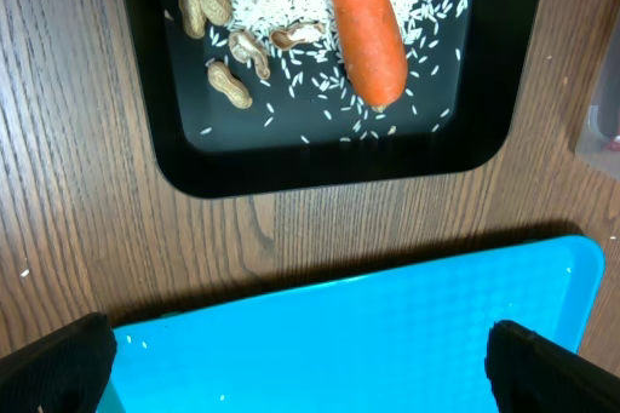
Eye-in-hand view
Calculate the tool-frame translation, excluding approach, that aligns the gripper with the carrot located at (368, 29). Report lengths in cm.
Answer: Right by 3.2 centimeters, up by 6.1 centimeters
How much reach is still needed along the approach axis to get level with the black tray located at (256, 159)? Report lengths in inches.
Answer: 5.7 inches
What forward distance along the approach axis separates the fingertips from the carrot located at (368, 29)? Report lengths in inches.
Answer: 5.2 inches
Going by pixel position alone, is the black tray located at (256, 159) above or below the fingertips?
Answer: Above
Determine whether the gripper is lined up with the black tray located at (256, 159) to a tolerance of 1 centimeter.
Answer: No
